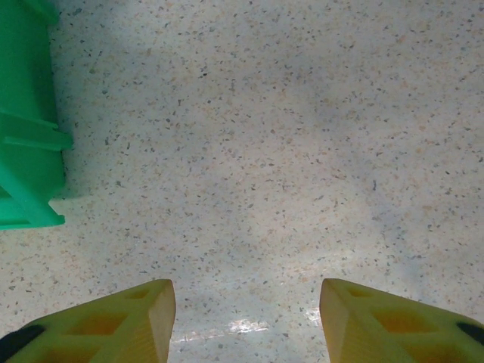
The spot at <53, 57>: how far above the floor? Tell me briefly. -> Its height is 0.0 cm.
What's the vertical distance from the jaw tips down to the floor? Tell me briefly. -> I'd estimate 12.9 cm.
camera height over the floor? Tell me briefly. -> It's 22.1 cm up.
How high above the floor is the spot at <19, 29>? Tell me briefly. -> It's 3.9 cm up.
